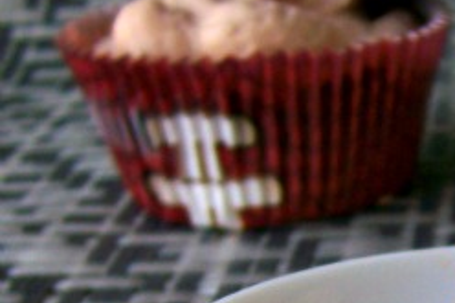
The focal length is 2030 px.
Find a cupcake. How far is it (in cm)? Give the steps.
Pixel: (259, 96)
Edges: (87, 96), (428, 92)
Size in pixels = sqrt((428 - 87)^2 + (96 - 92)^2) = 341 px
Real size ≈ 6.3 cm
Depth = focal length * real size / size in pixels = 2030 * 6.3 / 341 = 37.5 cm
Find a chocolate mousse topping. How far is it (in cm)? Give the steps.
Pixel: (252, 17)
Edges: (112, 24), (410, 13)
Size in pixels = sqrt((410 - 112)^2 + (24 - 13)^2) = 298 px
Real size ≈ 5.4 cm
Depth = focal length * real size / size in pixels = 2030 * 5.4 / 298 = 36.8 cm
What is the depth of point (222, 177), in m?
0.375
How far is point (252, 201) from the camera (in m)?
0.379
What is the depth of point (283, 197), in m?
0.380
